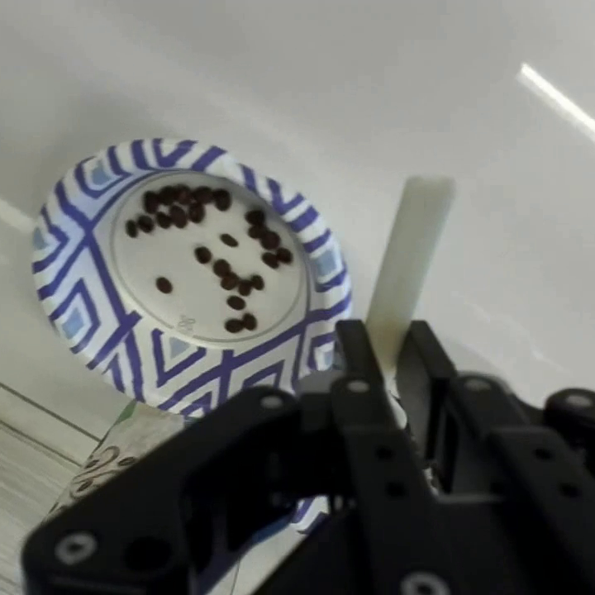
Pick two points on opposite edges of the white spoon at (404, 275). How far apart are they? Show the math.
Real span ≈ 1.2 cm
Endpoints: (380, 267), (424, 282)
Span in the image = √((424 - 380)² + (282 - 267)²) = 46 px
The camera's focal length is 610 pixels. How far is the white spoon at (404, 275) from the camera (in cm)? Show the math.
Depth = focal length × real span / span in the image = 610 × 1.2 / 46 = 15.9 cm
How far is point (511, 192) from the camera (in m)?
0.258
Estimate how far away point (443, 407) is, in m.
0.132
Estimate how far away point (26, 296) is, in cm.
34.4
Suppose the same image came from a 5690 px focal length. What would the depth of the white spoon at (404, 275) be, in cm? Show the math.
Depth = focal length × real span / span in the image = 5690 × 1.2 / 46 = 148.4 cm
